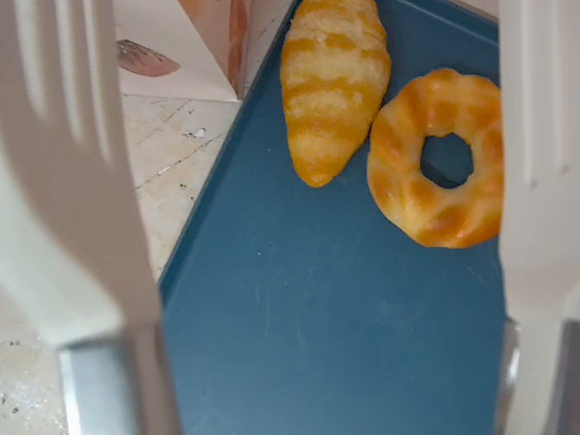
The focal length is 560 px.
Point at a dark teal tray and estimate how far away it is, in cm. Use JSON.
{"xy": [335, 330], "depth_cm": 35.3}
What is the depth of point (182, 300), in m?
0.36
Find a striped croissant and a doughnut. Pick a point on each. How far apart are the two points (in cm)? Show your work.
Striped croissant: pixel (335, 51), depth ≈ 32.7 cm
Doughnut: pixel (445, 102), depth ≈ 34.6 cm
Gap in the image plane ≈ 7.2 cm
Depth gap = 34.6 - 32.7 = 1.9 cm
Distance = √(gap in the image plane² + depth gap²) = √(7.2² + 1.9²) = 7.4 cm
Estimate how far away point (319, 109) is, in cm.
33.3
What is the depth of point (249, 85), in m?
0.38
